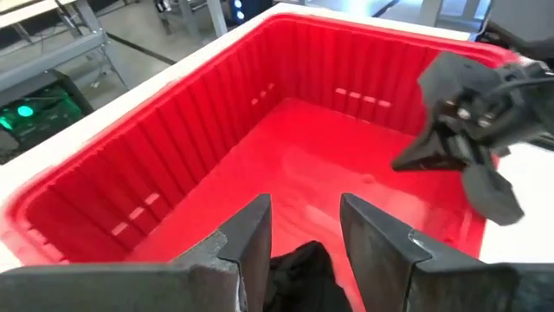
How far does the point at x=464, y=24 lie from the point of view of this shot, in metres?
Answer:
2.38 m.
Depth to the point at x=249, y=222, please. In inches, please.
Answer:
3 in.
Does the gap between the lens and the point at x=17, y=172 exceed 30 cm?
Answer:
Yep.
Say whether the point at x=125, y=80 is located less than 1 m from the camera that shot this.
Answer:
Nope.
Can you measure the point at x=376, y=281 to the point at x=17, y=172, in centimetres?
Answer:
84 cm.
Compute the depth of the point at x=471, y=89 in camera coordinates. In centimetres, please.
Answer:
23 cm.
